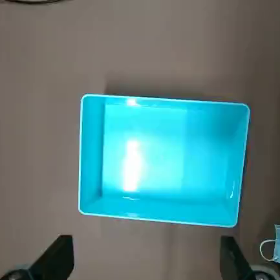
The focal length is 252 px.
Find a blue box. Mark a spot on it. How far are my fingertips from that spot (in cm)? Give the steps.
Where the fingertips would meet: pixel (148, 240), depth ≈ 15.6 cm
Blue box: pixel (161, 214), depth ≈ 52.5 cm
Ahead = object depth − fingertip depth = 52.5 − 15.6 = 36.9 cm
Right of the fingertips ≈ 0.8 cm
Down from the fingertips ≈ 6.7 cm
Distance = √(ahead² + right² + down²) = √(36.9² + 0.8² + 6.7²) = 37.5 cm
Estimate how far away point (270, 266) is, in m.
0.608
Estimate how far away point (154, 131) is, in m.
0.584
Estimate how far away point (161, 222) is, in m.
0.609
